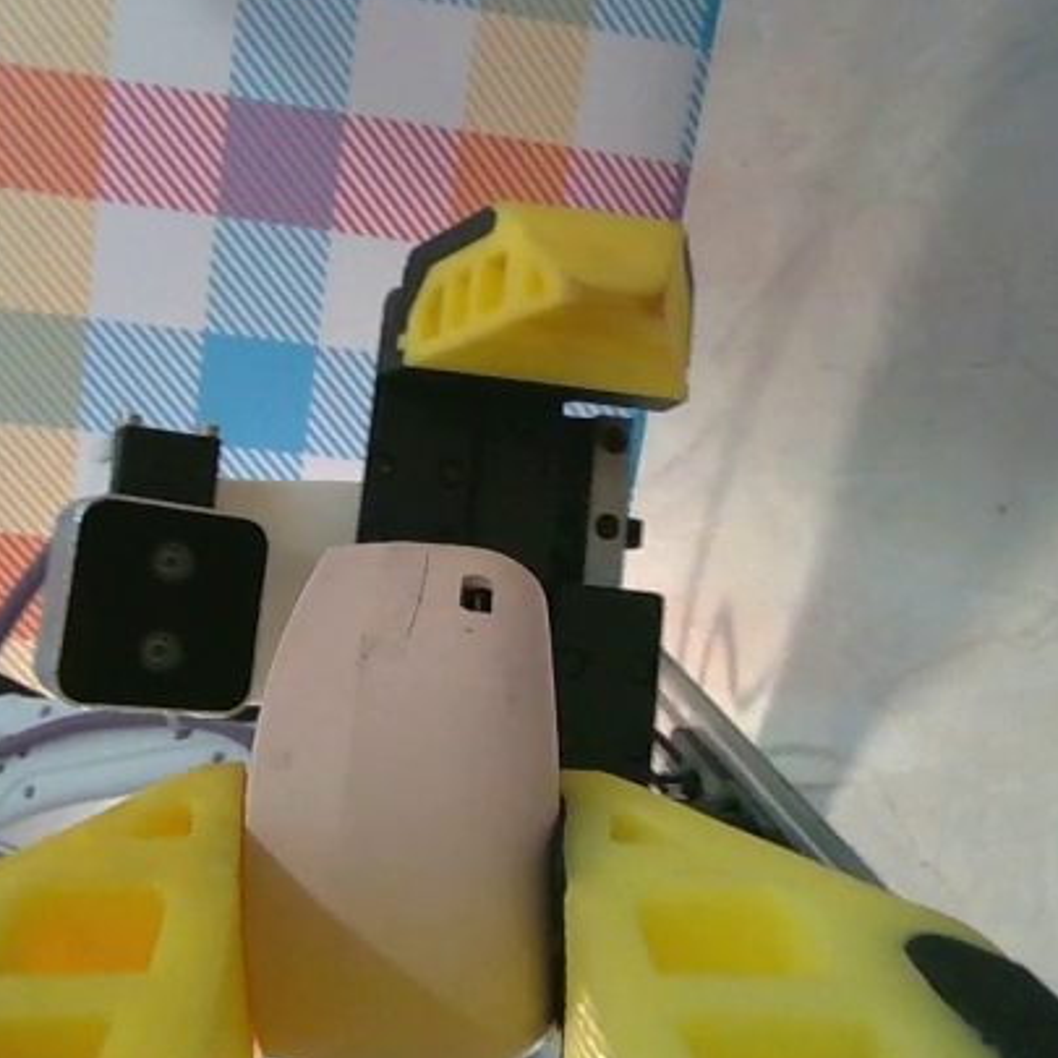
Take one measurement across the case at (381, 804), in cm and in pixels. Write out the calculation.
Actual size: about 2.5 cm
Endpoints: (246, 804), (557, 804)
Size in the image = 557 - 246 = 311 px
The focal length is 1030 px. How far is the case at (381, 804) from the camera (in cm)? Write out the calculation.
Depth = focal length * actual size / size in the image = 1030 * 2.5 / 311 = 8.3 cm
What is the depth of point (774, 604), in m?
0.57
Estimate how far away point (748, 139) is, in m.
0.66
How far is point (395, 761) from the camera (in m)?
0.08
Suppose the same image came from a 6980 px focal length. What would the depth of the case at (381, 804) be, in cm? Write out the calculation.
Depth = focal length * actual size / size in the image = 6980 * 2.5 / 311 = 56.1 cm
